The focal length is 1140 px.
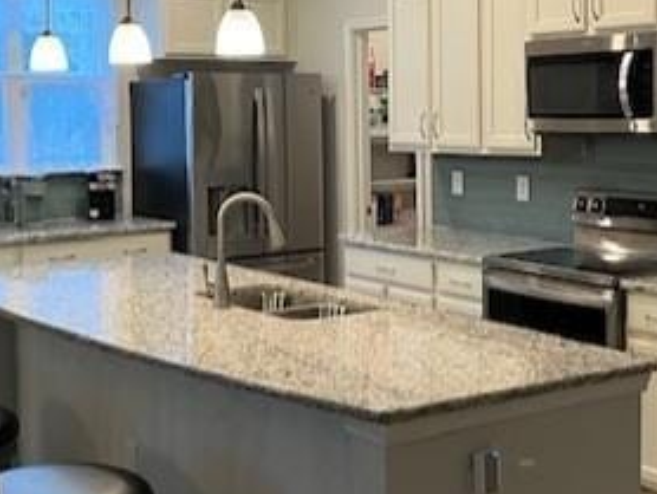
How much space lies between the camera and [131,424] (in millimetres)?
3719

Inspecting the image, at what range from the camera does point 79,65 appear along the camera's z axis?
6748 mm

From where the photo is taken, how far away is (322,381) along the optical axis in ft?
8.56

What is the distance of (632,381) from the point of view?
285cm

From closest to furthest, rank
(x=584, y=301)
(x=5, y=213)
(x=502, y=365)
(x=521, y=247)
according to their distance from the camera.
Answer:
(x=502, y=365), (x=584, y=301), (x=521, y=247), (x=5, y=213)

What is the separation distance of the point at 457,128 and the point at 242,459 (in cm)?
273

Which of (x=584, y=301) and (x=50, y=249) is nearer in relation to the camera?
(x=584, y=301)

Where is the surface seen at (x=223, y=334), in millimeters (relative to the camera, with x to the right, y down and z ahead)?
(-285, 234, 3137)

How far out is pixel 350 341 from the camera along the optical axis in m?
3.04

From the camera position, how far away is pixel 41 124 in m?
6.70

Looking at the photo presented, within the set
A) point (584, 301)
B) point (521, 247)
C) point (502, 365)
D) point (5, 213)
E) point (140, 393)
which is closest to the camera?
point (502, 365)

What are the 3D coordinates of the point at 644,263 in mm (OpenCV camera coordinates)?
(1264, 63, 4594)

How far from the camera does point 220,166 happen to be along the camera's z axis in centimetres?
632

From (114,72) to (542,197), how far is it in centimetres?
280

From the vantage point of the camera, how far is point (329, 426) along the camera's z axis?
280 cm

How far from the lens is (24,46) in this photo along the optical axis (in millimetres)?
6578

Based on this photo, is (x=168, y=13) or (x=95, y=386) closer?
(x=95, y=386)

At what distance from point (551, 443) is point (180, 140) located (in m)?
3.94

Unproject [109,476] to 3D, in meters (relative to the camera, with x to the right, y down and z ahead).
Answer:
(-0.54, 0.56, 2.88)

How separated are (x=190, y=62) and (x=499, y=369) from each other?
4.45m

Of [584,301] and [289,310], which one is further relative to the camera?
[584,301]

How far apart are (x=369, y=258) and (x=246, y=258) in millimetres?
1083

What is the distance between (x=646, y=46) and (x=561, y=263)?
933 mm
